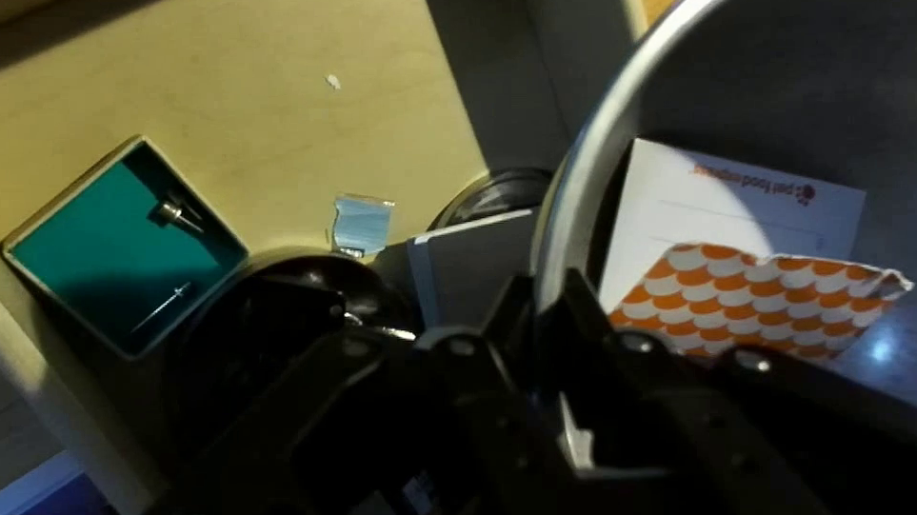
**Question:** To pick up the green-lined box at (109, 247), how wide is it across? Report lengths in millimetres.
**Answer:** I'd estimate 70 mm.

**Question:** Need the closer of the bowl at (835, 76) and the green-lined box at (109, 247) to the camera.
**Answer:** The bowl is nearer the lens.

